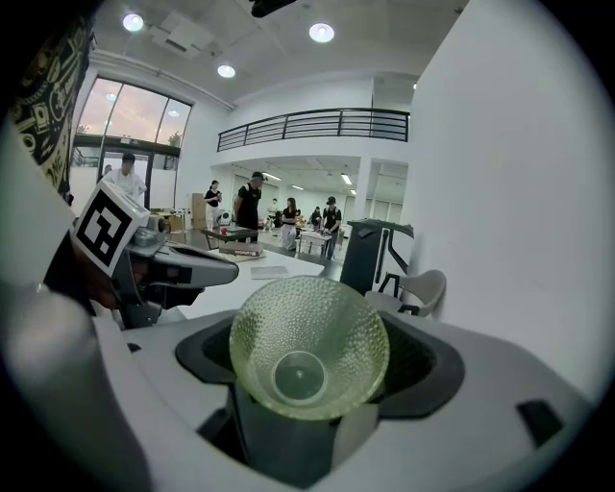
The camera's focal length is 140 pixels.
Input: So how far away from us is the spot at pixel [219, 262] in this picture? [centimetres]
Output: Roughly 16.2 cm
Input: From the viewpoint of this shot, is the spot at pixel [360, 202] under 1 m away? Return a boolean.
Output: False
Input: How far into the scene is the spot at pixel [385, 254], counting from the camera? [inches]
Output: Roughly 51.6 in
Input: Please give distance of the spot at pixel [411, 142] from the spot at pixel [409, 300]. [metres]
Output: Roughly 2.788 m
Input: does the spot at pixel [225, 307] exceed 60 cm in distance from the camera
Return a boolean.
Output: False
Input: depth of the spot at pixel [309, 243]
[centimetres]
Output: Roughly 370.7 cm
